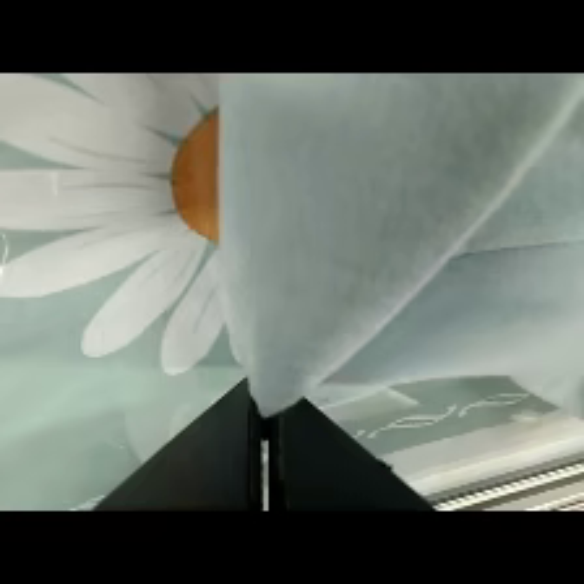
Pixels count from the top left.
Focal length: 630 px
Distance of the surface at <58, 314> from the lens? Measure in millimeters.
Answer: It's 142 mm away.
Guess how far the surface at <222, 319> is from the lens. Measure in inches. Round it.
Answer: Maybe 6 in.
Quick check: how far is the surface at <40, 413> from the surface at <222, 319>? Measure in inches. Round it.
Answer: About 2 in.
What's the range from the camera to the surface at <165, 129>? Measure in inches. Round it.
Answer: Close to 5 in.
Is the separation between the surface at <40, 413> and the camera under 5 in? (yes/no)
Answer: no
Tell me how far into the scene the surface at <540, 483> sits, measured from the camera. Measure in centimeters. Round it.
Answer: About 30 cm.
